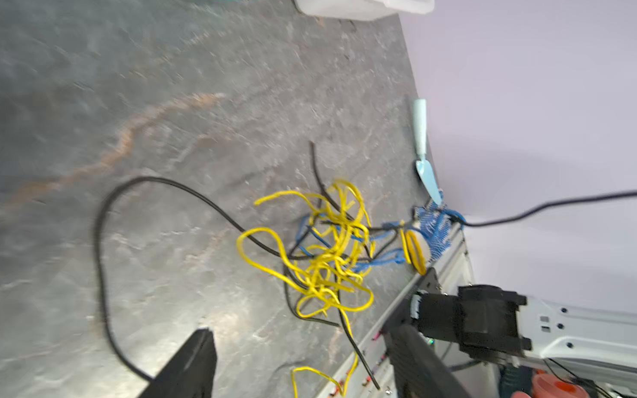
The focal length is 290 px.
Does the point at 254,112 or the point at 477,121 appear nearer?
the point at 254,112

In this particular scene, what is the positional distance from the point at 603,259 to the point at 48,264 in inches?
33.57

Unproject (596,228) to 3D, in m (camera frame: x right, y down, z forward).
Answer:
(0.538, 0.050, 0.609)

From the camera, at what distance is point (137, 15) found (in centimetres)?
21.4

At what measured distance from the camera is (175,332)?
215mm

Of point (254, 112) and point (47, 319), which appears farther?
point (254, 112)

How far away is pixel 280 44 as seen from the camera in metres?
0.335

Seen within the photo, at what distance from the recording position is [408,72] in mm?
620

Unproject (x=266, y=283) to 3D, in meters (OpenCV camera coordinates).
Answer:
(-0.051, 0.075, 0.281)

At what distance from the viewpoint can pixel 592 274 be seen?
635 millimetres

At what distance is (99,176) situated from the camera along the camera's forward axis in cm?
18.7

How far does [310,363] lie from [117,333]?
193 millimetres

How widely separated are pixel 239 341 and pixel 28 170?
190mm

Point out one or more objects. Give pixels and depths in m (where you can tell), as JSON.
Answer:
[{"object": "cables", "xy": [323, 258]}, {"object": "table", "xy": [14, 114], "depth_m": 0.157}]

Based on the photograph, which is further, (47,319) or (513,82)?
(513,82)

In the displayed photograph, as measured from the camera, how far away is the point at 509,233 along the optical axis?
692 millimetres

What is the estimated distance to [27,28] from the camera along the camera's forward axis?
0.538ft

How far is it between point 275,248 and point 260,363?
96 millimetres
